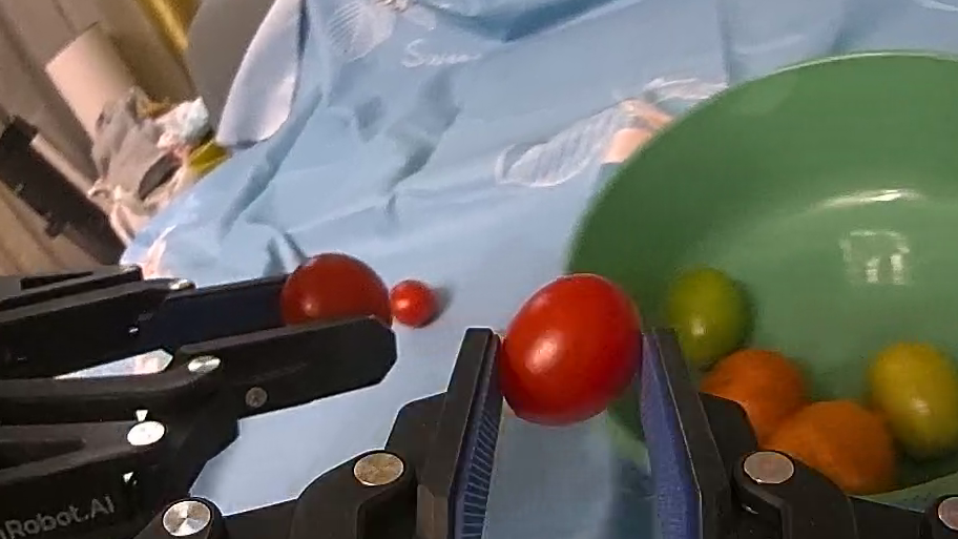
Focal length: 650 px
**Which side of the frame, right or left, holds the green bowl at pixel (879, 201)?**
right

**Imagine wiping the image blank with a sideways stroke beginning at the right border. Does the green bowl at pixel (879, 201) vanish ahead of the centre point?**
yes

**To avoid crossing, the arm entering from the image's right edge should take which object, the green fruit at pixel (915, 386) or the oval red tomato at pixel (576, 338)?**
the green fruit

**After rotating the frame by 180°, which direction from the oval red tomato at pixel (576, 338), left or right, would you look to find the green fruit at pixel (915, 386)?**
left

